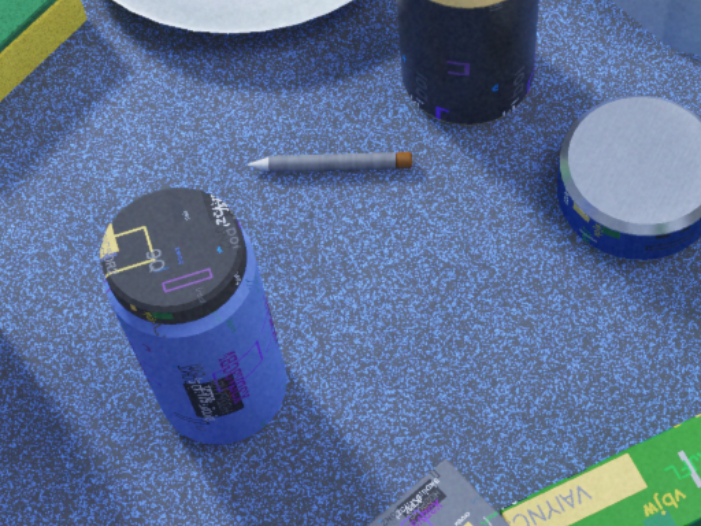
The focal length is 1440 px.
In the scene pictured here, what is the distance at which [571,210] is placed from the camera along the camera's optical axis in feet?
2.423

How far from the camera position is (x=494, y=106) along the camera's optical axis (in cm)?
77.5

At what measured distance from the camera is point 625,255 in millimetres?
738

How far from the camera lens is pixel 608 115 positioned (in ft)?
2.451

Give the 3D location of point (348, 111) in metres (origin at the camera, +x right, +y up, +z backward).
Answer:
(-0.001, 0.084, -0.802)

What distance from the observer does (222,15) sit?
0.818 meters

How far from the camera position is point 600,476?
2.129 feet

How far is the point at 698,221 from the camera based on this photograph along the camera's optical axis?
721mm

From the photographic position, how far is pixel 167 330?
0.601 m

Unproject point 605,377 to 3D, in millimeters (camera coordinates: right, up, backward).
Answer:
(127, -57, -715)

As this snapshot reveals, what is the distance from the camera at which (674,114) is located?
2.444 feet

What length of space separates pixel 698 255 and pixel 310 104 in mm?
229

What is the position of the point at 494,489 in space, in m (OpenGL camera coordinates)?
(0.069, -0.109, -0.692)
